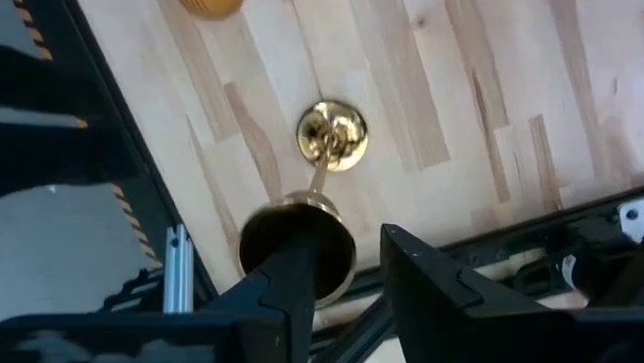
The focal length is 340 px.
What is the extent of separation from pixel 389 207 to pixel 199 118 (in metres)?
0.203

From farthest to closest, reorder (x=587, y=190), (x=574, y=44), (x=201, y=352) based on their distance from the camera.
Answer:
(x=587, y=190)
(x=574, y=44)
(x=201, y=352)

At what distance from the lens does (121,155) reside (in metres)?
0.352

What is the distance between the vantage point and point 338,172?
335mm

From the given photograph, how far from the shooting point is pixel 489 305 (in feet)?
0.200

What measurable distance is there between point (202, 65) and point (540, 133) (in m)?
0.317

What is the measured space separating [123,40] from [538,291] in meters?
0.458

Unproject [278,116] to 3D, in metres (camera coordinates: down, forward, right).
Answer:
(-0.062, 0.328, -0.041)

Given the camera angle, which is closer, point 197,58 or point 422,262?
point 422,262

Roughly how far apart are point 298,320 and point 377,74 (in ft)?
0.917

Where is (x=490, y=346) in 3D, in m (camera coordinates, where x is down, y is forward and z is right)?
(0.025, 0.053, 0.026)

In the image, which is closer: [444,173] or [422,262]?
[422,262]

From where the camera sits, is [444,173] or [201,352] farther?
[444,173]

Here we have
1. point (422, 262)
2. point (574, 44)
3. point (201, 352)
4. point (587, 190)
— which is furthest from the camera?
point (587, 190)

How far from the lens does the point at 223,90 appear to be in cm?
32.7

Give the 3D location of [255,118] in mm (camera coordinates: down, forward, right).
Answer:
(-60, 330, -64)

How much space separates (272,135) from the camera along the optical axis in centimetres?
33.3

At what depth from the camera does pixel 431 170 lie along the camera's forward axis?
0.327 m

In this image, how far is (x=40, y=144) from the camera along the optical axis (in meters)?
0.359

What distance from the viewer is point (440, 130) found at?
318 millimetres

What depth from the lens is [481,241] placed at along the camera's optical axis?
0.330 meters

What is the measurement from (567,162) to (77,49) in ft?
1.551

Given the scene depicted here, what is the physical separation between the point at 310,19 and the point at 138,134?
7.92 inches
